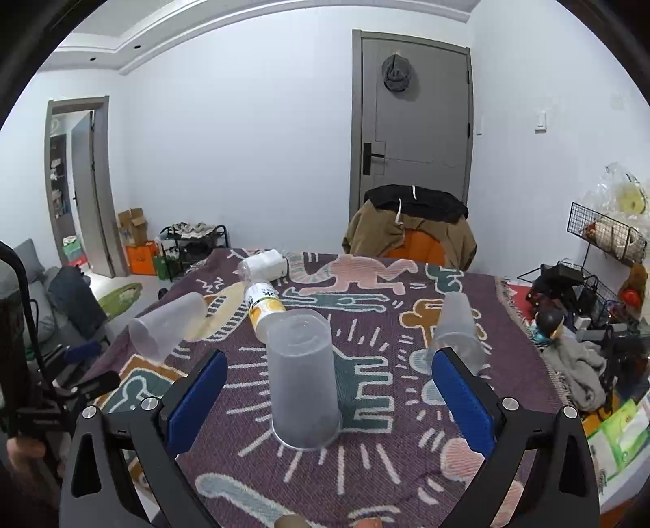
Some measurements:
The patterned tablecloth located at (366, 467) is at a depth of 8.4in.
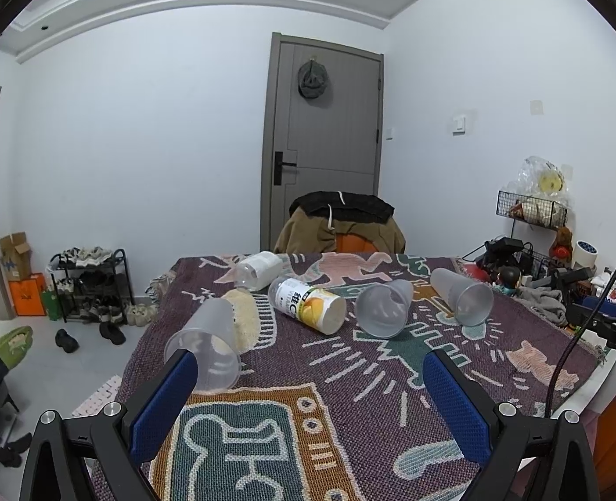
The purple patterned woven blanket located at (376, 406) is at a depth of 10.4in.
